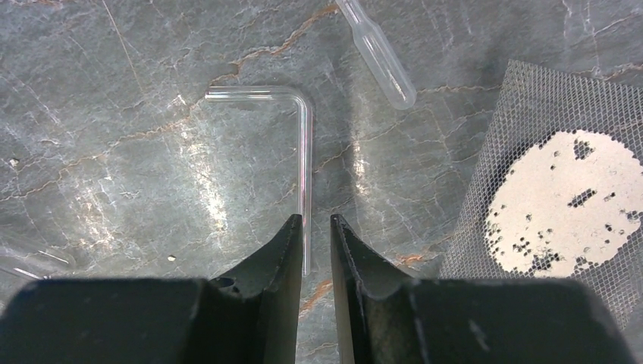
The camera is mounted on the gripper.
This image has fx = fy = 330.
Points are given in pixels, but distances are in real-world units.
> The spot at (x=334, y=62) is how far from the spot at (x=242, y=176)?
6.8 centimetres
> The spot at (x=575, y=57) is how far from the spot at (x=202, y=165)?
17.8 centimetres
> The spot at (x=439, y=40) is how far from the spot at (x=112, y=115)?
15.0 centimetres
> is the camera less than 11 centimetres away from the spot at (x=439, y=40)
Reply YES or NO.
NO
